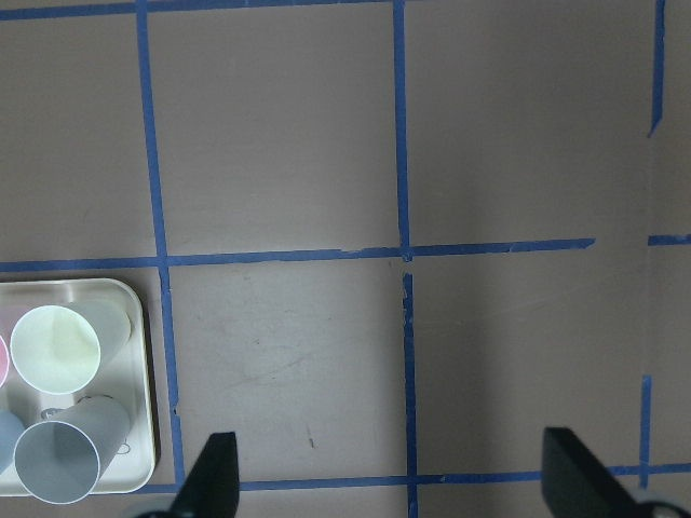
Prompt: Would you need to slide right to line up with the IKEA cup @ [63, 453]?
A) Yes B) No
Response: B)

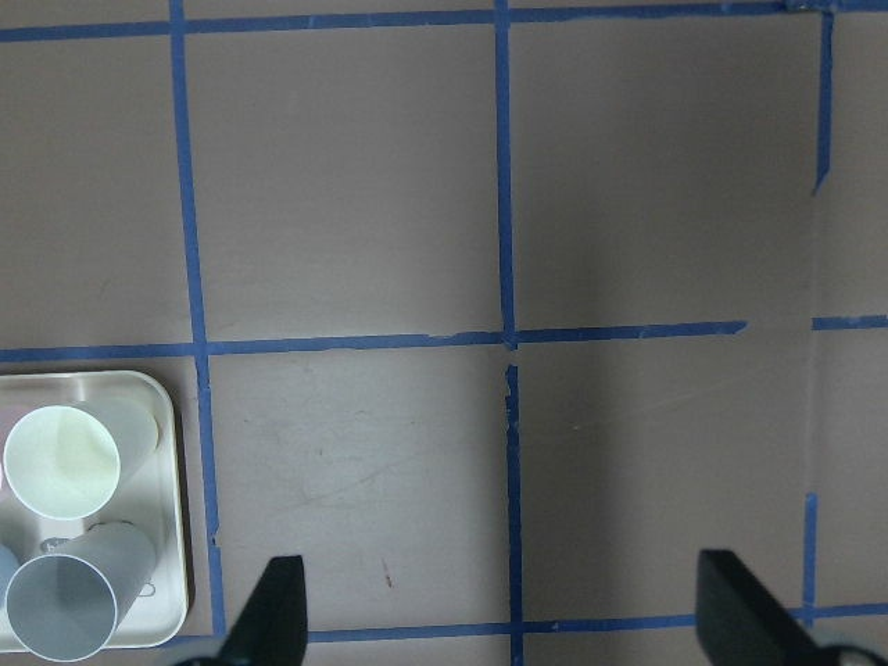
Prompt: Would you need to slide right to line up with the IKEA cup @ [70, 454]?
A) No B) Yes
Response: A)

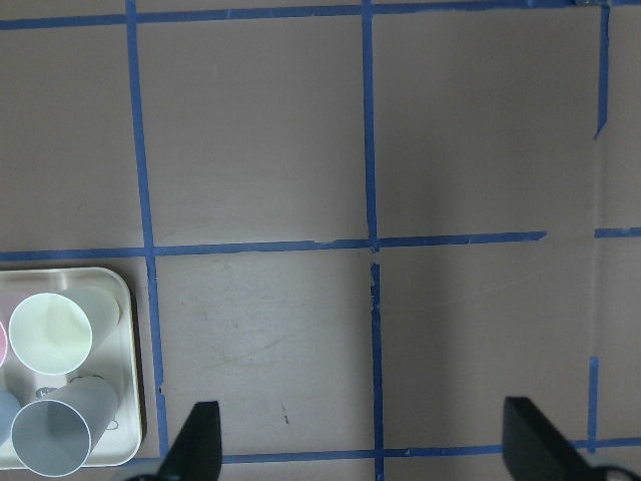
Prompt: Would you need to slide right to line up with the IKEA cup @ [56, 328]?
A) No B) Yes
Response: A)

